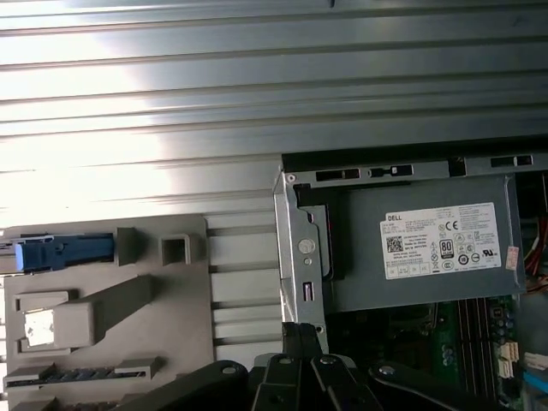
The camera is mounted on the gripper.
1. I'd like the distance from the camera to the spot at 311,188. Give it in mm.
208 millimeters
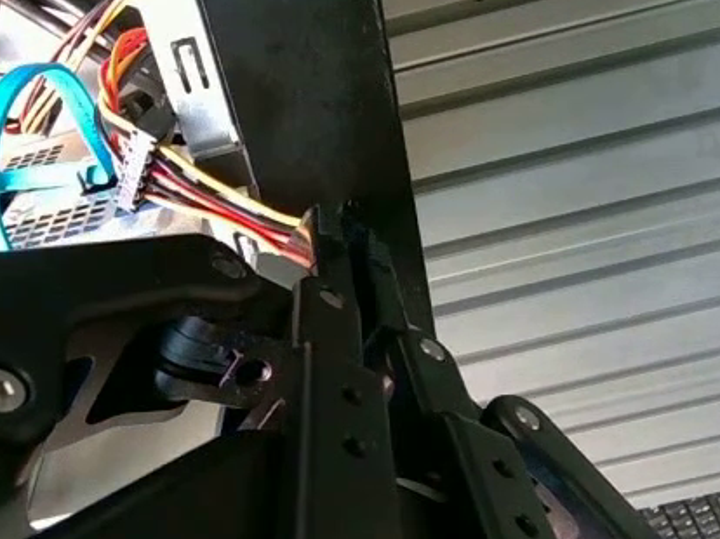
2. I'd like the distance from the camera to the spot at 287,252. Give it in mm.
158 millimeters
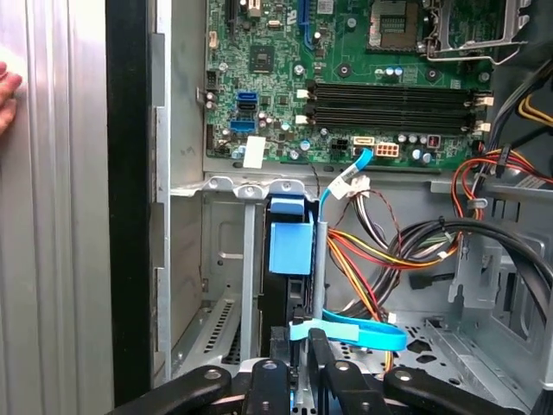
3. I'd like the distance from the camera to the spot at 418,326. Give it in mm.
326 millimeters
